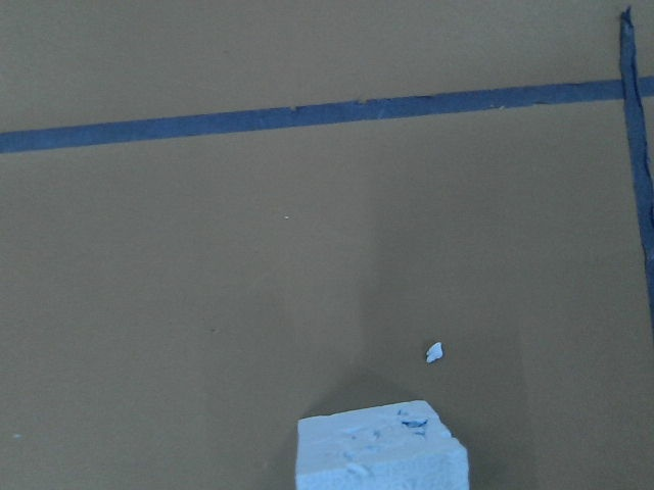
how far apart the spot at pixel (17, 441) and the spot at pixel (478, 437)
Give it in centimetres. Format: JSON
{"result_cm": 22}
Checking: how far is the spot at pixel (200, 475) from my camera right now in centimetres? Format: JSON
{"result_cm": 22}
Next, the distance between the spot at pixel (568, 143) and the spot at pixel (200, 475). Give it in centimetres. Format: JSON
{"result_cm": 24}
